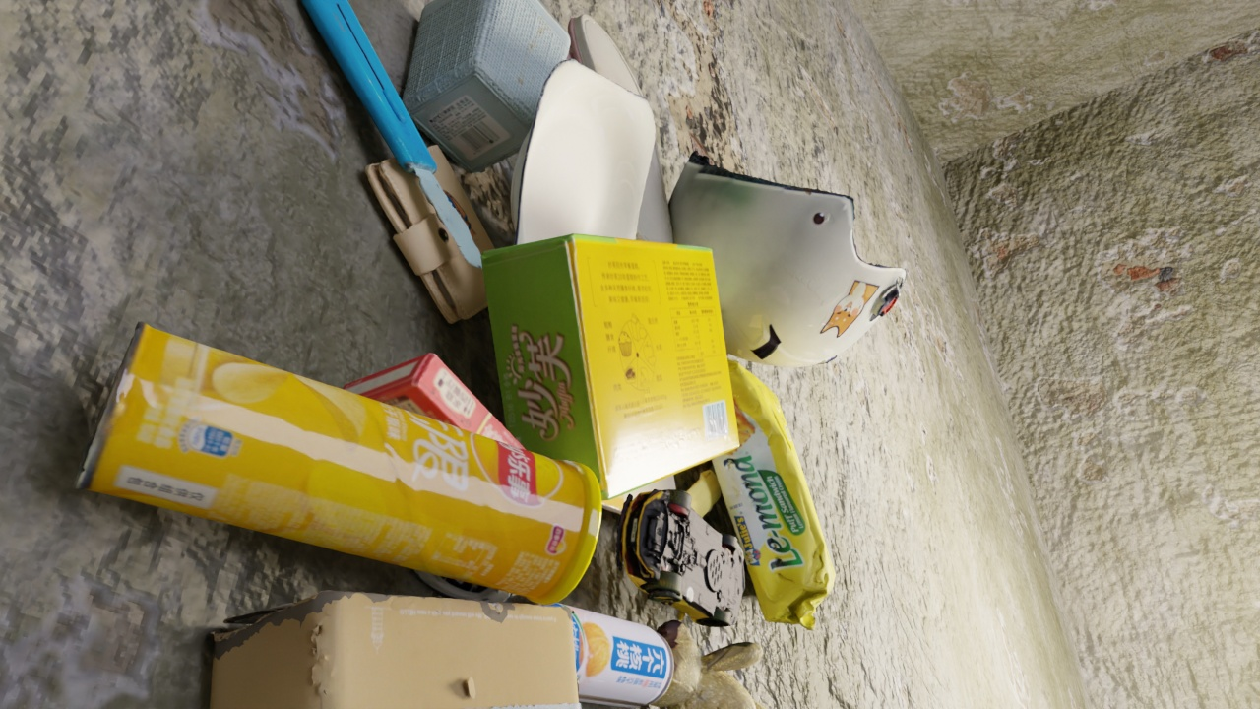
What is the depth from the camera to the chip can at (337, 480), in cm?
40.2
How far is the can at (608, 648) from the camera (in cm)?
55.7
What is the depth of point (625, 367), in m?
0.579
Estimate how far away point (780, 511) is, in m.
0.780
